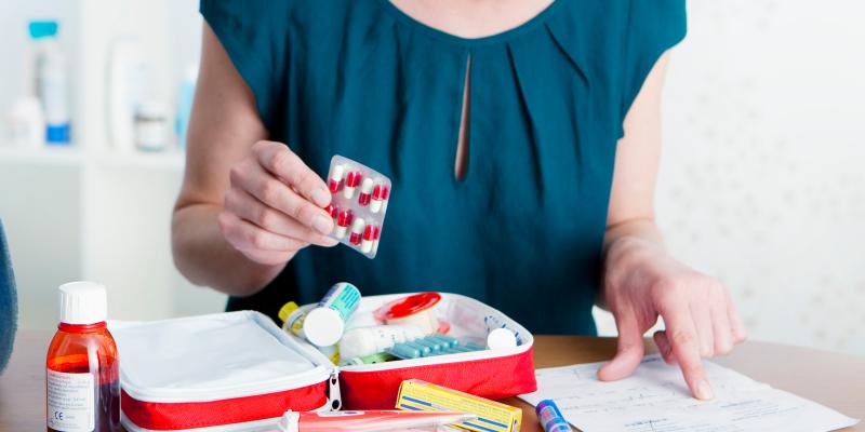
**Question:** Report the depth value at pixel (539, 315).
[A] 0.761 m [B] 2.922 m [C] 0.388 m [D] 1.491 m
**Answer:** D

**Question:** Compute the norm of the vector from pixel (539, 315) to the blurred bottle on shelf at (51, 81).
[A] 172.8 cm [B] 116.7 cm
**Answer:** B

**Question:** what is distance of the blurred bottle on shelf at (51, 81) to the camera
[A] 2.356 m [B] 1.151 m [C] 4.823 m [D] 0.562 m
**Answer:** A

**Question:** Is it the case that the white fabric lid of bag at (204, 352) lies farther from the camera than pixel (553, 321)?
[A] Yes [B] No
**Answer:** B

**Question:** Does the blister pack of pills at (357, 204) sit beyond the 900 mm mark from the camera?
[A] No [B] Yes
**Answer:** B

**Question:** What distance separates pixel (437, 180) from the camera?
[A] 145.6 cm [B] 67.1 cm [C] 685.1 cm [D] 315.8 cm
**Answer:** A

